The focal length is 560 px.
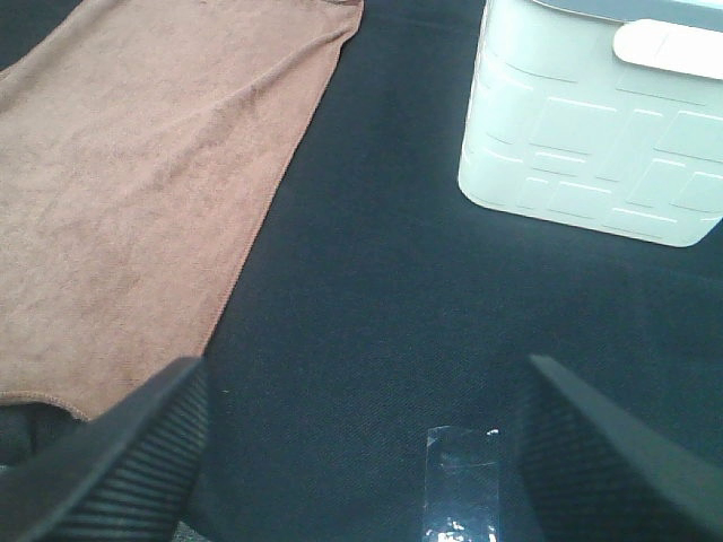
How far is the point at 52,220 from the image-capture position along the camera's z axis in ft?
1.471

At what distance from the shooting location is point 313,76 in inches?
23.59

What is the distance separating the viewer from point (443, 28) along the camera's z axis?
0.674 meters

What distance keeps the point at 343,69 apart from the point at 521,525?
1.524ft

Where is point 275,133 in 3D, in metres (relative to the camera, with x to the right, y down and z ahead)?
(-0.082, -0.112, 0.537)

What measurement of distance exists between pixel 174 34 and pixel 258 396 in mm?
442

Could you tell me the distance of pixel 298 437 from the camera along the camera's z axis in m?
0.358

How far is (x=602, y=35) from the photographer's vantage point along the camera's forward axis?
0.350 metres

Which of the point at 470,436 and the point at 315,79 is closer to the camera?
the point at 470,436

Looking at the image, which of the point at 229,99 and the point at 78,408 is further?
the point at 229,99

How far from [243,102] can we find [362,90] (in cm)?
12.2

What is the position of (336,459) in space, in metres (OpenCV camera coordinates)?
(-0.016, 0.129, 0.351)

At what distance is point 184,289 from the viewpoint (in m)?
0.419

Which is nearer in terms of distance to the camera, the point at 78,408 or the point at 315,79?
the point at 78,408

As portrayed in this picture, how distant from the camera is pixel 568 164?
0.436 metres

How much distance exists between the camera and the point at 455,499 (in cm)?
34.1

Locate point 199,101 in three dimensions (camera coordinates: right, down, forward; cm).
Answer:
(-16.0, -14.8, 55.9)

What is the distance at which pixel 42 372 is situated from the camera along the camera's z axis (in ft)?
1.209

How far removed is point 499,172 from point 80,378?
34.0 centimetres

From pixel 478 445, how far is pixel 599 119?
0.781 ft

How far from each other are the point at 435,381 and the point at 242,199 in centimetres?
22.2
